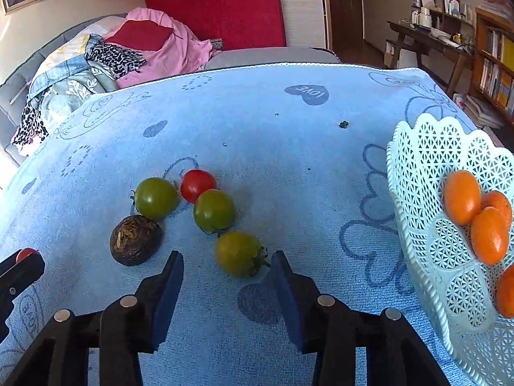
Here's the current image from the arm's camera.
Prompt: If the robot pushed the yellow-green tomato at (238,252) sideways toward the dark brown round fruit at (134,239), would it push to the left or right, as seen by the camera?
Response: Left.

Prompt: Scanning upward from the bottom edge of the image, which of the small red tomato at (197,184) or the yellow-green tomato at (238,252) do you hit last?
Response: The small red tomato.

Prompt: In a mirrored copy of this image, which would be further left, the green tomato at (214,211) or the dark brown round fruit at (134,239)?
Response: The green tomato.

Prompt: With scissors working down from the picture's top, which of the yellow-green tomato at (238,252) or the small red tomato at (197,184) do they reach first?
Response: The small red tomato.

